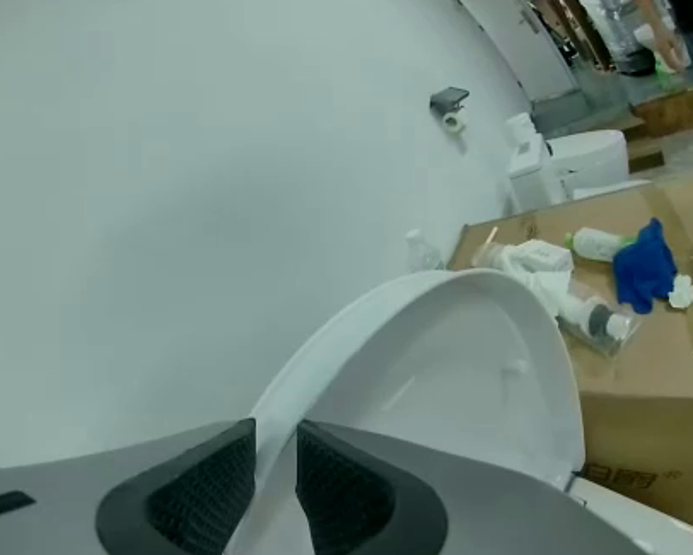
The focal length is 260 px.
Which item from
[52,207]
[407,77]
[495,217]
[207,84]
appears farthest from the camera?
[495,217]

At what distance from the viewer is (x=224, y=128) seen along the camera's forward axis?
1.421ft

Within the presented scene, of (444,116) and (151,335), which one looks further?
(444,116)

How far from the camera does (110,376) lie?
0.852ft

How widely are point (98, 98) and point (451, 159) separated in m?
1.054

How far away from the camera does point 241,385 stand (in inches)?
15.35

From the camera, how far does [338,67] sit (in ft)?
2.180

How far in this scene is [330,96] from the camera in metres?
0.618

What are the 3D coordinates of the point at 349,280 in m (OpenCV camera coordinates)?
(0.006, 0.007, 0.559)

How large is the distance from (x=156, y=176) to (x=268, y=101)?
314 mm

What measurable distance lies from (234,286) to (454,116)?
1.033 metres

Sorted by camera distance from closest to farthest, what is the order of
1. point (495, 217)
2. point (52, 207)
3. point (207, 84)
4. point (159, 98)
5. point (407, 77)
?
point (52, 207)
point (159, 98)
point (207, 84)
point (407, 77)
point (495, 217)

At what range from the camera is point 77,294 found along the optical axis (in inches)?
9.68

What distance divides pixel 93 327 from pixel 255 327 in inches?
10.57

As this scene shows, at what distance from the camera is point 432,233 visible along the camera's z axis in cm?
76.8

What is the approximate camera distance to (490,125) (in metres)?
1.304

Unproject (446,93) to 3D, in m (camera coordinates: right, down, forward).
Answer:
(0.445, -0.749, 0.961)

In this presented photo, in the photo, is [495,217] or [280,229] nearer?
[280,229]

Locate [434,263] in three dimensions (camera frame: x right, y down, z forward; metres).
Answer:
(0.177, -0.028, 0.528)

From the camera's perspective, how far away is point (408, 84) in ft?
2.836

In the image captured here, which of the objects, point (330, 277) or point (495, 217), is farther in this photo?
point (495, 217)

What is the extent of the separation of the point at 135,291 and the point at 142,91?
401mm

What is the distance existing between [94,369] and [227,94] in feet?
1.927
